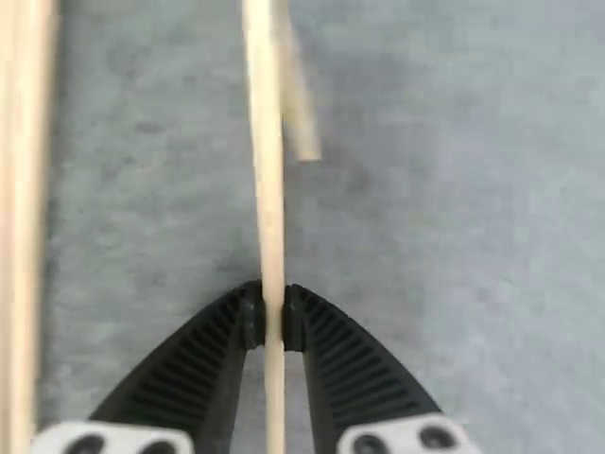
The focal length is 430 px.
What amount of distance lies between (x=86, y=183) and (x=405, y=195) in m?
0.114

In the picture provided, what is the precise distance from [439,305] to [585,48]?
0.491ft

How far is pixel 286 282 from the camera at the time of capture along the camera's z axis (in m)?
0.152

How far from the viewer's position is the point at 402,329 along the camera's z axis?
0.631 ft

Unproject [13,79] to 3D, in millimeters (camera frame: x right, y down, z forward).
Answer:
(-69, -34, 98)

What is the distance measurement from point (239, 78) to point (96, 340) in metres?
0.085

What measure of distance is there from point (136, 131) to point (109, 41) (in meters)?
0.022

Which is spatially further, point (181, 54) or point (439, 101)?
point (439, 101)

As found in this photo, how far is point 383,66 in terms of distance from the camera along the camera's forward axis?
0.150m

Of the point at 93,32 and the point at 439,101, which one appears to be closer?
the point at 93,32

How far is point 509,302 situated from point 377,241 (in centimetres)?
10.7

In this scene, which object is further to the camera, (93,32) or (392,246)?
(392,246)

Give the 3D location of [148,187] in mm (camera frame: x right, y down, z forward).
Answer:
(-46, -11, 119)

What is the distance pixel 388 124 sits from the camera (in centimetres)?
15.8

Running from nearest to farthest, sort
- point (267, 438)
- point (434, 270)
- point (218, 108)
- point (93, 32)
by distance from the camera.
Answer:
point (93, 32) → point (218, 108) → point (267, 438) → point (434, 270)

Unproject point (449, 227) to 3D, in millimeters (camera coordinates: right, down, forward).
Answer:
(61, 0, 192)

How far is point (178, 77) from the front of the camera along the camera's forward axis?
11.5 centimetres

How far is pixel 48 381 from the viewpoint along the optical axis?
0.373 ft

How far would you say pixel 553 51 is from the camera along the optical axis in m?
0.201

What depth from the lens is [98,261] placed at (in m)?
0.117

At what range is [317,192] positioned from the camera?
0.149m

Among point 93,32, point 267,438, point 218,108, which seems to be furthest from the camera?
point 267,438

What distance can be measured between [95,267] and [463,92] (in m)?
0.149
